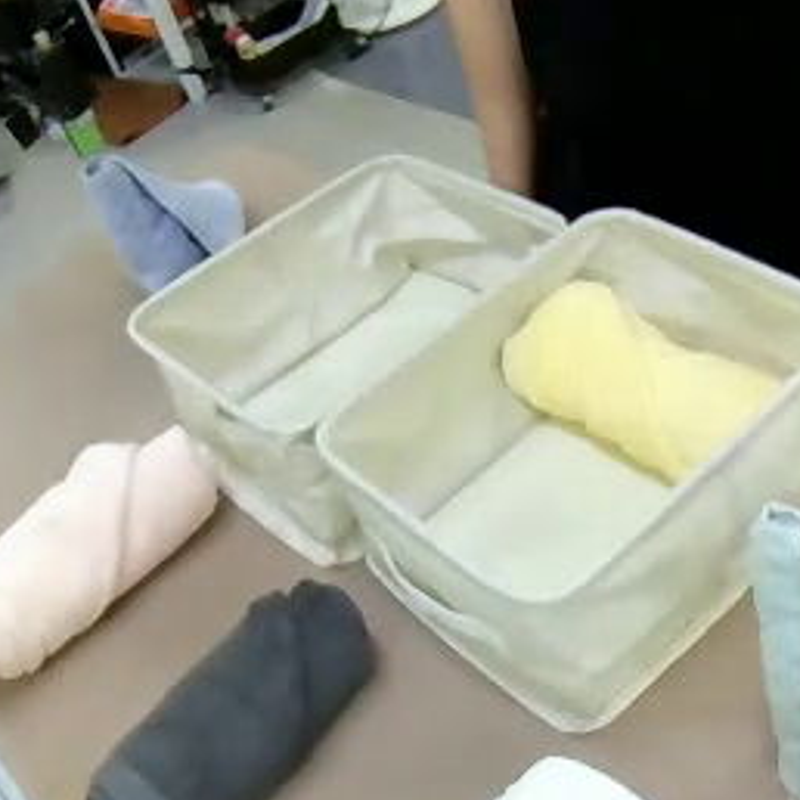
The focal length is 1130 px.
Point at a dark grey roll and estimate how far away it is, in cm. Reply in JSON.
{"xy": [249, 708], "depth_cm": 65.8}
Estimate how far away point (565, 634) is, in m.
0.578
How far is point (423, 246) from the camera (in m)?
0.936
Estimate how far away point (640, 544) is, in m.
0.573
